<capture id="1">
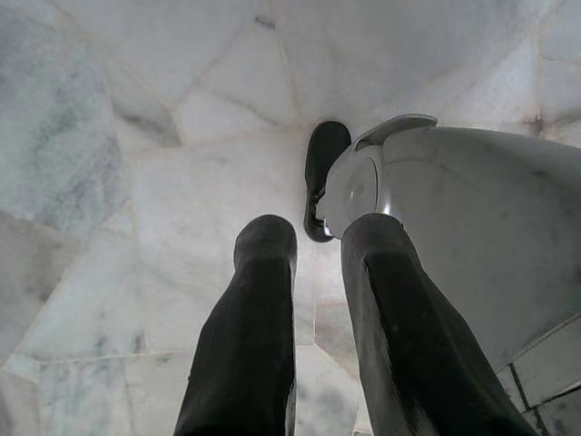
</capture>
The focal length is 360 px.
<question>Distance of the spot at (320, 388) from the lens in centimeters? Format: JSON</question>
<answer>{"estimate_cm": 67.1}</answer>
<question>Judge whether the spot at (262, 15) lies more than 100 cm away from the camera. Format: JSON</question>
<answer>{"estimate": false}</answer>
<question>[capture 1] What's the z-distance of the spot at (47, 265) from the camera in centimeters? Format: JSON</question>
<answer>{"estimate_cm": 64.6}</answer>
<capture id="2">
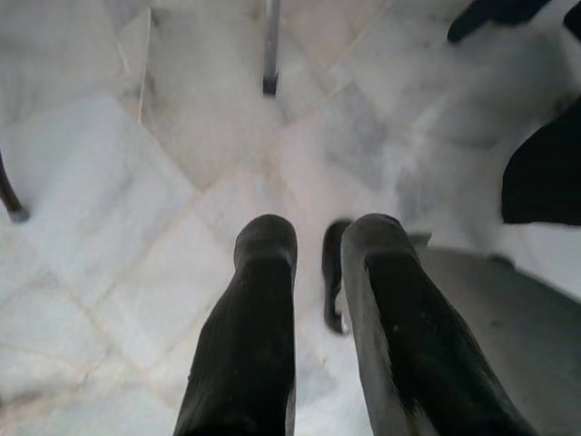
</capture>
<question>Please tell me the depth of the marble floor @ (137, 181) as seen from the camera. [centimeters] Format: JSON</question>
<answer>{"estimate_cm": 60.9}</answer>
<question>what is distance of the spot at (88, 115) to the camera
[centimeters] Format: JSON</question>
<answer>{"estimate_cm": 61.1}</answer>
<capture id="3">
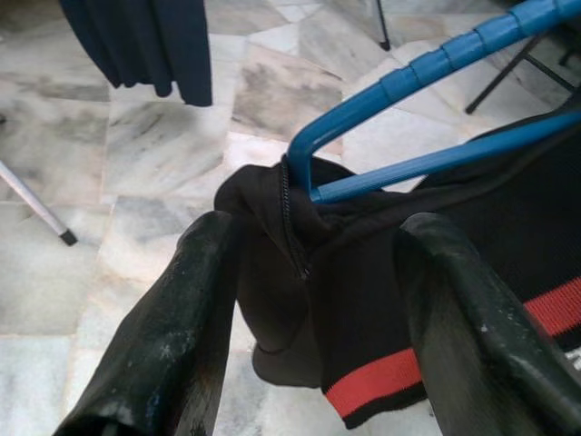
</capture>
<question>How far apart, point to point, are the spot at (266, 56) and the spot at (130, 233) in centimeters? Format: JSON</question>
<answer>{"estimate_cm": 66.8}</answer>
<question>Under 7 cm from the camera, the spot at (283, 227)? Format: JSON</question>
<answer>{"estimate": false}</answer>
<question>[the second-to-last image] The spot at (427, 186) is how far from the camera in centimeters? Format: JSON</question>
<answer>{"estimate_cm": 61.1}</answer>
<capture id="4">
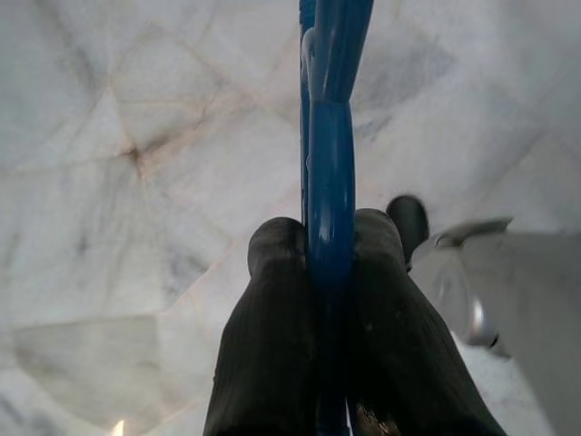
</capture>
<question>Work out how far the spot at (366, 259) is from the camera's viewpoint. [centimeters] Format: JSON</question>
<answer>{"estimate_cm": 7.3}</answer>
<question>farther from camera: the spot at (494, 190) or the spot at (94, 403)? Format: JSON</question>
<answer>{"estimate": "spot at (94, 403)"}</answer>
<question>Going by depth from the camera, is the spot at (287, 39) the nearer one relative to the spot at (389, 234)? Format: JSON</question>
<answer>{"estimate": false}</answer>
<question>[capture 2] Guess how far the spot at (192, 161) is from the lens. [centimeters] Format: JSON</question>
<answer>{"estimate_cm": 60.9}</answer>
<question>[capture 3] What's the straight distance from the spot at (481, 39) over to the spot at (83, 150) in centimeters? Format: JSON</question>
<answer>{"estimate_cm": 99.5}</answer>
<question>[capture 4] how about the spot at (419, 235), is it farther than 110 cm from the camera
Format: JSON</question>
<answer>{"estimate": false}</answer>
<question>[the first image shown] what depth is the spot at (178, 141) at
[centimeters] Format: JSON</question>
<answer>{"estimate_cm": 59.2}</answer>
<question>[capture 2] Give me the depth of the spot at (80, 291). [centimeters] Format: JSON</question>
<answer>{"estimate_cm": 60.9}</answer>
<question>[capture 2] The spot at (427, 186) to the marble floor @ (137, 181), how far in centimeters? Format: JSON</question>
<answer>{"estimate_cm": 49.1}</answer>
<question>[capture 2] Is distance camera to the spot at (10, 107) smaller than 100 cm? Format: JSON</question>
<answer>{"estimate": true}</answer>
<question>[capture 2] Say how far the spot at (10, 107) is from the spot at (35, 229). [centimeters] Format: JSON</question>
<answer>{"estimate_cm": 21.5}</answer>
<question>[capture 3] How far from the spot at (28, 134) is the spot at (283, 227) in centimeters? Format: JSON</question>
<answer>{"estimate_cm": 107.7}</answer>
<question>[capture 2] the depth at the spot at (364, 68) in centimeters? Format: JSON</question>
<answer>{"estimate_cm": 61.2}</answer>
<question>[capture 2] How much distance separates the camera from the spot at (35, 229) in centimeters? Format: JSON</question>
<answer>{"estimate_cm": 61.0}</answer>
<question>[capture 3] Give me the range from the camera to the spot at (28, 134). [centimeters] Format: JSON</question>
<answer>{"estimate_cm": 92.9}</answer>
